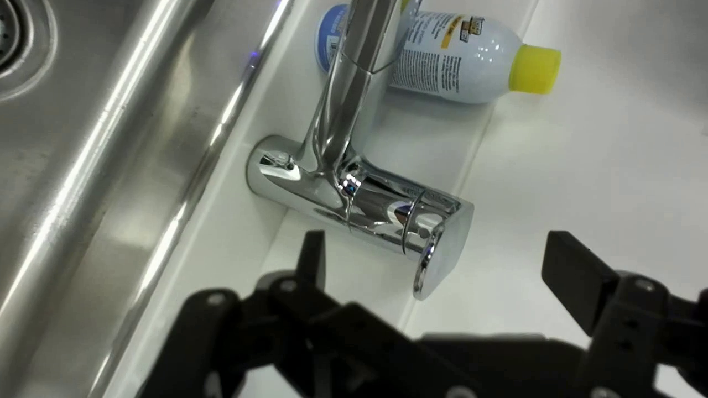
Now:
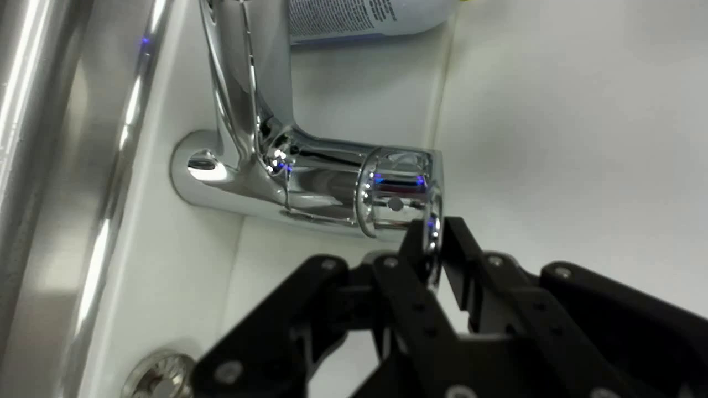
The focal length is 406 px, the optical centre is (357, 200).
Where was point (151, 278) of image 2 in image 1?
[212, 246]
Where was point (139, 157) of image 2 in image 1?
[226, 150]
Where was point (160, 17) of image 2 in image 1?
[269, 37]
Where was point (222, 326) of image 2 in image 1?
hidden
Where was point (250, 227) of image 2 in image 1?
[290, 219]
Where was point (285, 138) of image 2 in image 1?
[356, 166]
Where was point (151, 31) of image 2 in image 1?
[261, 47]
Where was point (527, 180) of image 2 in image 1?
[529, 237]
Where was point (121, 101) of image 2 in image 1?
[222, 103]
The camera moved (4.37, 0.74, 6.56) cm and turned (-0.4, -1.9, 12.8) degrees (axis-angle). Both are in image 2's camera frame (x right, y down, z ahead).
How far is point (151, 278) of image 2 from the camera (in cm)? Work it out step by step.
In image 1: (212, 246)
Lens distortion: small
Without the rotation = (212, 246) rotated by (0.4, 1.9, -12.8) degrees = (240, 272)
Shift in x = 240 − 151 = 89 px
Pixels from centre = 240 − 357 = -117 px
Depth = (focal length × move right − pixels from centre × move ahead) / shift = (406 × 4.37 − (-117) × 6.56) / 89 = (1774.22 − (-767.52)) / 89 = 2541.74 / 89 = 28.6 cm
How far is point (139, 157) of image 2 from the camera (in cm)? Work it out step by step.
In image 1: (226, 150)
Lens distortion: small
Without the rotation = (226, 150) rotated by (0.4, 1.9, -12.8) degrees = (233, 176)
Shift in x = 233 − 139 = 94 px
Pixels from centre = 233 − 357 = -124 px
Depth = (focal length × move right − pixels from centre × move ahead) / shift = (406 × 4.37 − (-124) × 6.56) / 94 = (1774.22 − (-813.44)) / 94 = 2587.66 / 94 = 27.5 cm
